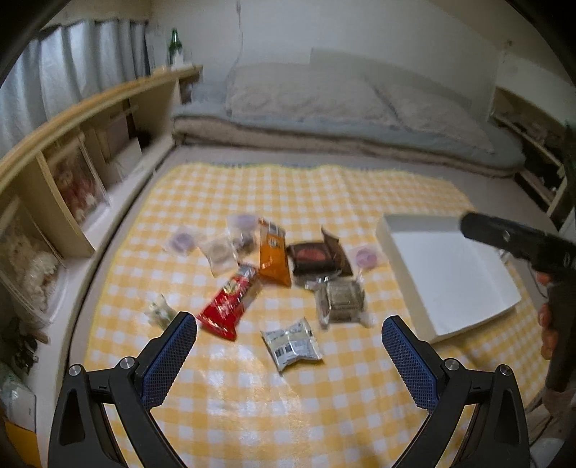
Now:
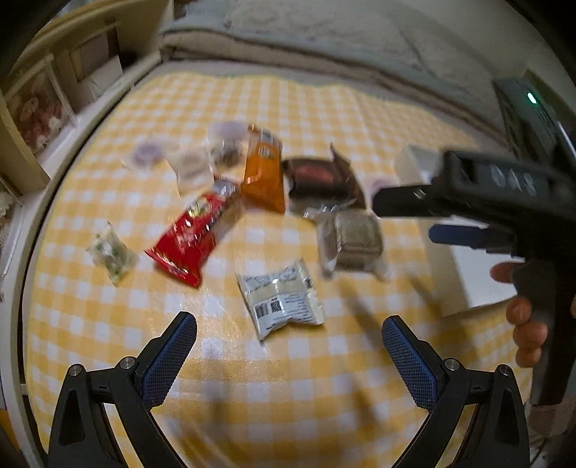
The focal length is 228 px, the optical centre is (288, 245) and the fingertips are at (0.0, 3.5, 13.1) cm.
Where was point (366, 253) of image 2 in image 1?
[351, 309]
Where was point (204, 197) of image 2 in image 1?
[233, 279]
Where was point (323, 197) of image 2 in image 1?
[318, 272]
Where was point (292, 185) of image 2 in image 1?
[294, 266]
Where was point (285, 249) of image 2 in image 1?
[293, 311]
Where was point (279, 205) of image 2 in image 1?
[287, 281]
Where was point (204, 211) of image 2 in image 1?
[235, 289]
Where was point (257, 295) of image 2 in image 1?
[275, 343]
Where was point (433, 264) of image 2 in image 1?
[410, 308]
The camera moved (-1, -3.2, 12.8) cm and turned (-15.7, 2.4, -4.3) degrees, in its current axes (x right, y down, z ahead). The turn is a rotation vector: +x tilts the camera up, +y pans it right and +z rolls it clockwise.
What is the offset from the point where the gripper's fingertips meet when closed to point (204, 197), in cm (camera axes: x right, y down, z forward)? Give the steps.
Match in image 1: (233, 279)
Lens distortion: too large to triangulate
Depth by eye: about 28.5 cm
Right of the camera: about -11.3 cm
Down from the camera: about -6.5 cm
Offset = (right, down, depth) - fingertips = (-11.3, -6.5, 28.5) - (0.0, 3.5, 13.1) = (-11.3, -10.0, 15.4) cm
Would closing now pinch that exact spot? no
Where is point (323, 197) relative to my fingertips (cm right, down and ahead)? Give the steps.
Match in image 1: (318, 272)
Lens distortion: too large to triangulate
Depth by eye: about 31.1 cm
Right of the camera: about 4.9 cm
Down from the camera: about -6.7 cm
Offset = (right, down, depth) - fingertips = (4.9, -6.7, 31.1) - (0.0, 3.5, 13.1) = (4.9, -10.2, 18.0) cm
Would closing now pinch that exact spot? no
